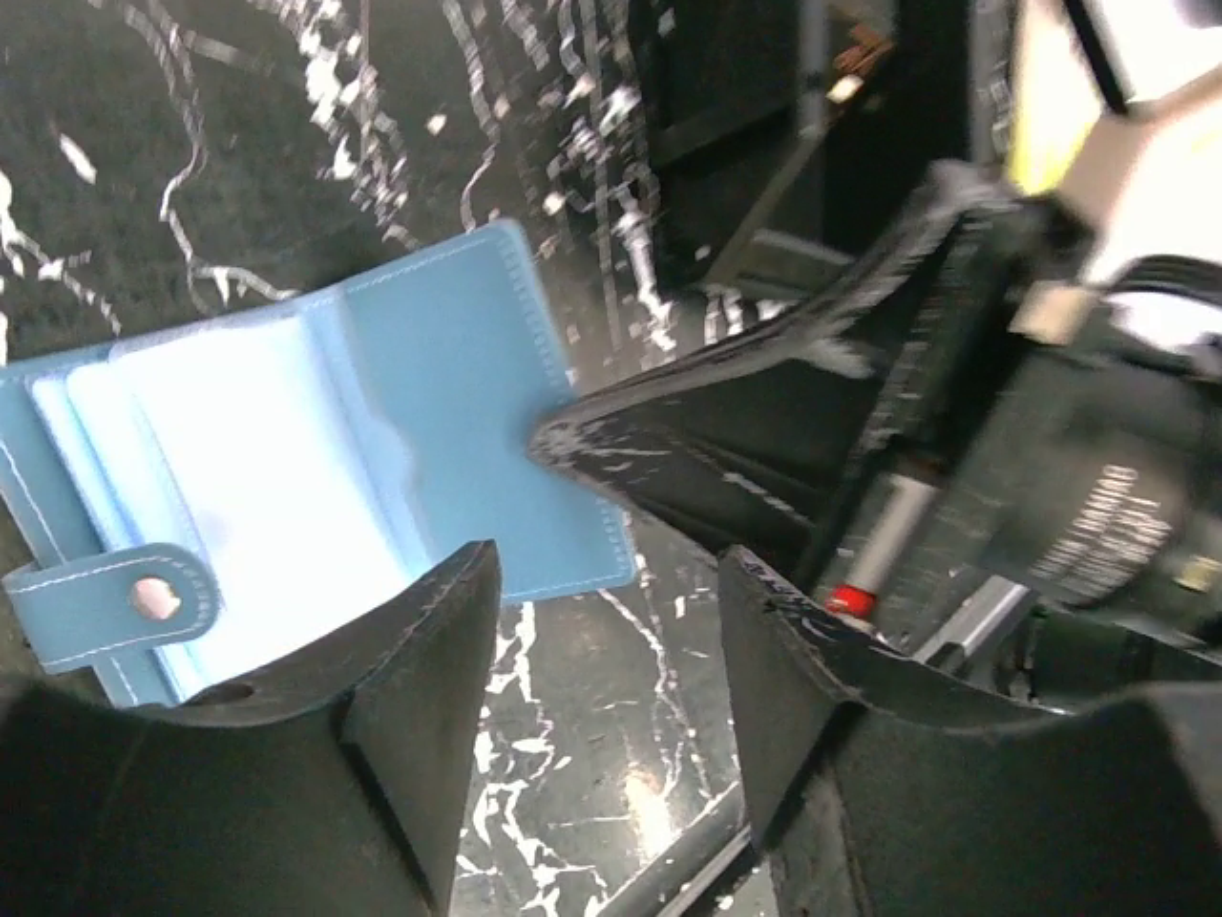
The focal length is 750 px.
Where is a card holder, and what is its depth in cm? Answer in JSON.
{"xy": [302, 449], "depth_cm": 20.1}
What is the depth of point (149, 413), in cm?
17.3
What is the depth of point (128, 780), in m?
0.041
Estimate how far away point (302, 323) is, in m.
0.200
